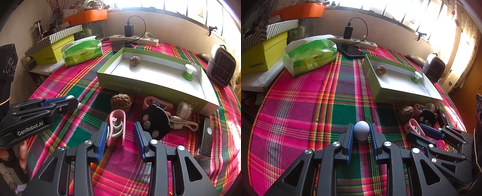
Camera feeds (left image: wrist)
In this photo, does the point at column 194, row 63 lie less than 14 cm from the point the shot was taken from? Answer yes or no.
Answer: no
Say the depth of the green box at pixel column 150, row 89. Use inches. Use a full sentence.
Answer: Relative to the camera, the green box at pixel column 150, row 89 sits at a depth of 5.3 in.
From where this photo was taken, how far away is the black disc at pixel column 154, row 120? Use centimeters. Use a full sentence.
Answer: The range from the camera to the black disc at pixel column 154, row 120 is 10.7 cm.
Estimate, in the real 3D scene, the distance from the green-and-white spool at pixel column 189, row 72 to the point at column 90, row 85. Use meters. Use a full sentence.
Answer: The real-world distance between the green-and-white spool at pixel column 189, row 72 and the point at column 90, row 85 is approximately 0.239 m.
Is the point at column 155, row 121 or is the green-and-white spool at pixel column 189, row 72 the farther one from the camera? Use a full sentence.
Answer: Of the point at column 155, row 121 and the green-and-white spool at pixel column 189, row 72, the one farther from the camera is the green-and-white spool at pixel column 189, row 72.
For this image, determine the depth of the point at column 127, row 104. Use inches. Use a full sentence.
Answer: Measured from the camera, the point at column 127, row 104 is 5.0 in away.
